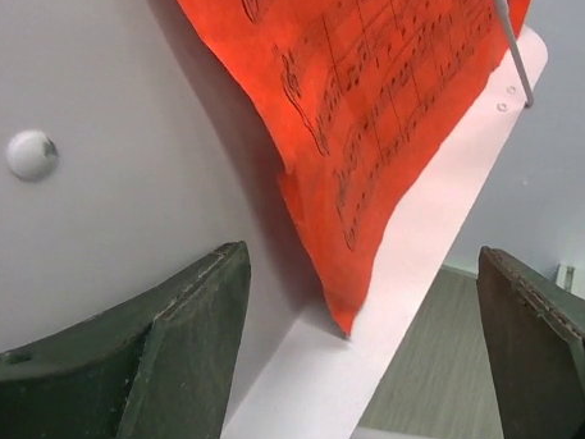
What's the length of the vector from the surface at (x=561, y=333) to the surface at (x=91, y=103)?
Answer:
89 millimetres
Which object, the surface at (x=91, y=103) or the surface at (x=260, y=292), has more distance to the camera?
Answer:
The surface at (x=260, y=292)
Can you tell how much farther the camera is from the surface at (x=233, y=417) than from the surface at (x=561, y=333)?
Answer:
96 millimetres
Ranking the surface at (x=526, y=412) and the surface at (x=534, y=7) by distance from the camera, which comes out farther?
Answer:
The surface at (x=534, y=7)
Can you estimate how far the surface at (x=155, y=9) is from the surface at (x=534, y=7)?
Answer:
459 millimetres
In this photo, does the surface at (x=155, y=9) lie less than 200 millimetres from the point the shot was taken from?
Answer:
Yes
